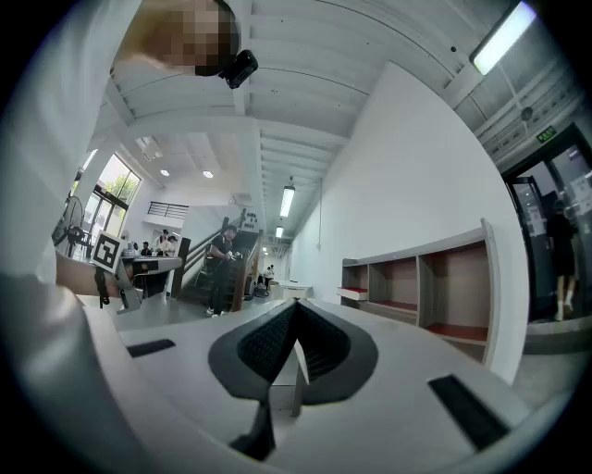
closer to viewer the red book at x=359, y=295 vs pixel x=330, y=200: red book at x=359, y=295
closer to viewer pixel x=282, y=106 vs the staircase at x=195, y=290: pixel x=282, y=106
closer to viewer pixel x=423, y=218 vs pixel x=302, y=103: pixel x=423, y=218
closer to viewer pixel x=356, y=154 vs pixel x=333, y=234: pixel x=356, y=154
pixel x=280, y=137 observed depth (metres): 1.8
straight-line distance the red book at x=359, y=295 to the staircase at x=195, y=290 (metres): 3.7
